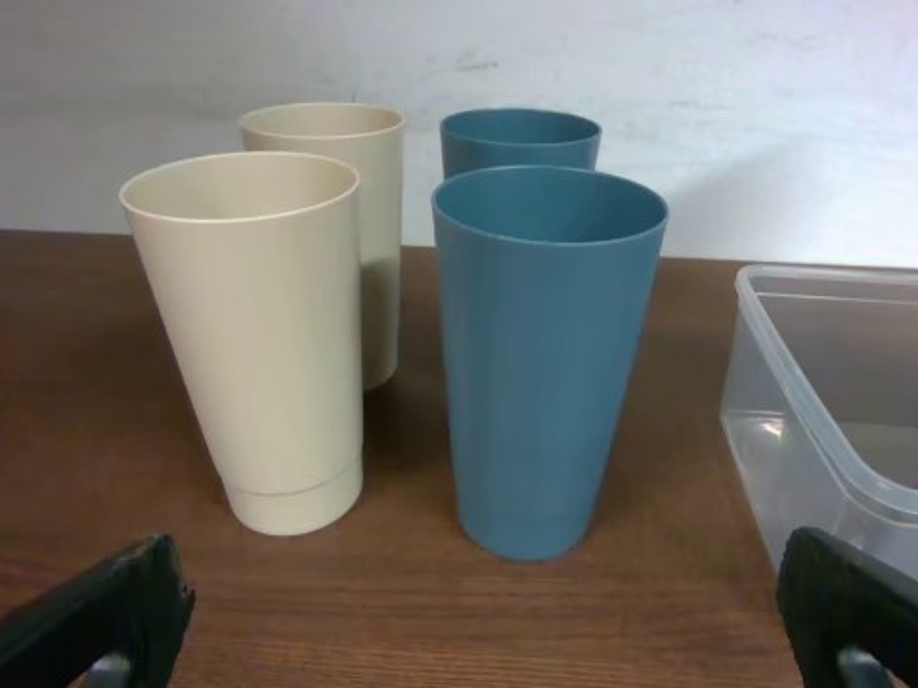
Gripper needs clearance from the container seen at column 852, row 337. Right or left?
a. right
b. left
b. left
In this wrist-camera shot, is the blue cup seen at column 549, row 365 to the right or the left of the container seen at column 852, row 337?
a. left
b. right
a. left
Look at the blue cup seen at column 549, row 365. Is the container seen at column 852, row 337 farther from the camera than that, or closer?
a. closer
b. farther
b. farther
